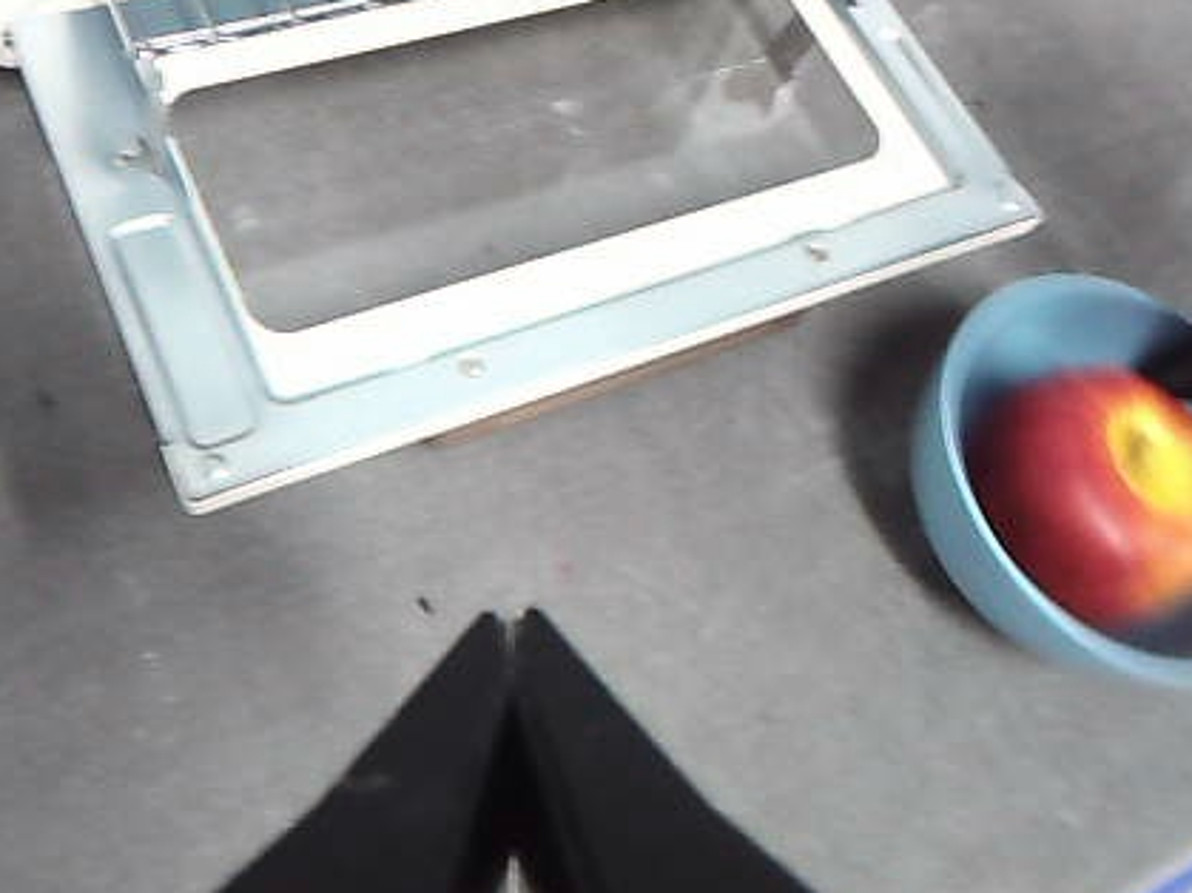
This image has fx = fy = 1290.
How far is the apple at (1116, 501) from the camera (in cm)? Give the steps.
Real size ≈ 7.4 cm
Endpoints: (1037, 382), (1185, 605)
Size in pixels = √((1185 − 1037)² + (605 − 382)²) = 268 px
Depth = focal length × real size ÷ size in pixels = 1290 × 7.4 ÷ 268 = 35.6 cm
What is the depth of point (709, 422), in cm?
41.8
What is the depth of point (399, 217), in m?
0.431
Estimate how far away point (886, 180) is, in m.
0.428
